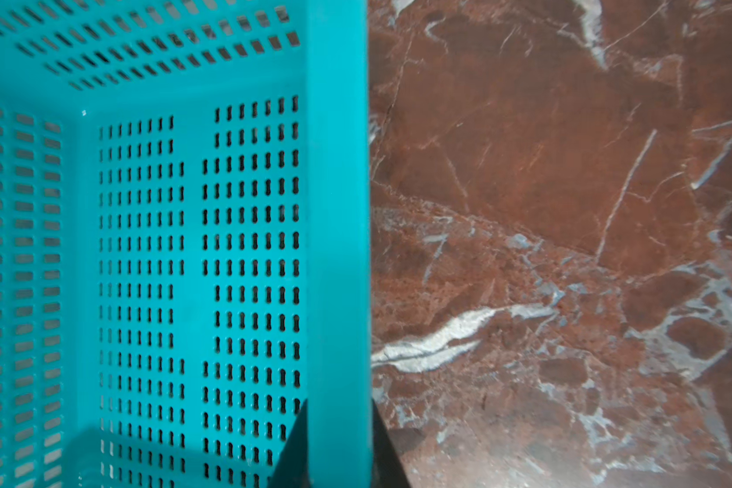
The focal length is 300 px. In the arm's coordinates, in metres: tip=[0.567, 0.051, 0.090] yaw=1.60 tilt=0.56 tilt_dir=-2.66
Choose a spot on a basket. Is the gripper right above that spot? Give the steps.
Basket: pixel (144, 148)
Spot straight below the gripper: (372, 348)
Offset right in the image: about -0.141 m
Offset up in the image: about 0.113 m
Image right, in the arm's axes = (cos(yaw), sin(yaw)) = (cos(1.60), sin(1.60)) = (-0.029, 1.000)
Image up, in the arm's axes = (-sin(yaw), cos(yaw)) = (-1.000, -0.029)
Move = offset right * image right + offset up * image up = -0.141 * (-0.029, 1.000) + 0.113 * (-1.000, -0.029) = (-0.109, -0.144) m
Goal = tip + move = (0.567, 0.051) + (-0.109, -0.144) = (0.458, -0.093) m
Distance to move = sqrt((-0.109)^2 + (-0.144)^2) = 0.181 m
Lined up (within 0.02 m)? 0.181 >= 0.02, so no
